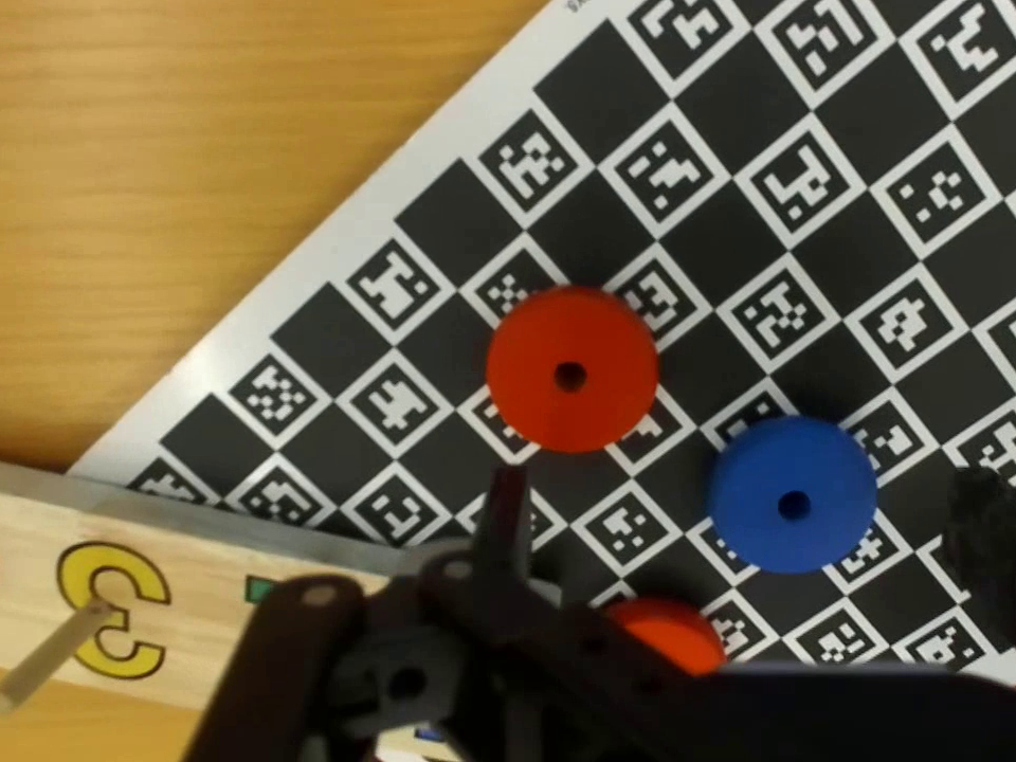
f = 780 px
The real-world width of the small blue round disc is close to 0.04 m.
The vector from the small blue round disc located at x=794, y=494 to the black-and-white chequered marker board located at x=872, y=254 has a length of 0.06 m.
